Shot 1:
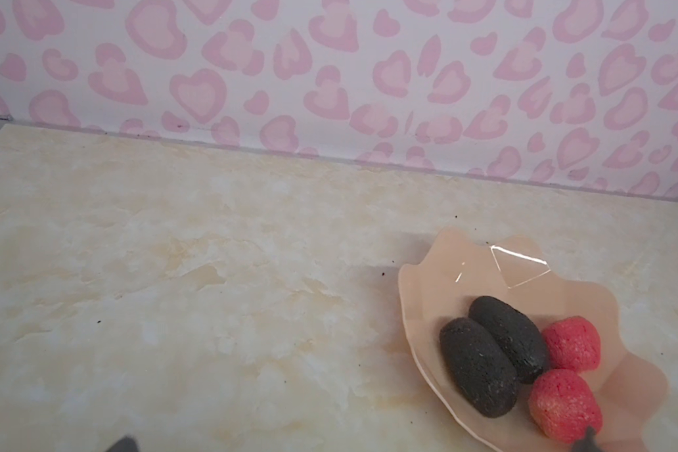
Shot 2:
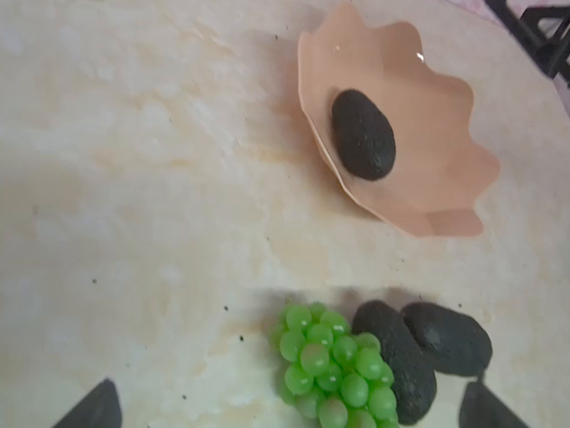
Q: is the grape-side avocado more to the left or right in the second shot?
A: Right.
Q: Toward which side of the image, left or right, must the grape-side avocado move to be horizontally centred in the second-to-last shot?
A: Left.
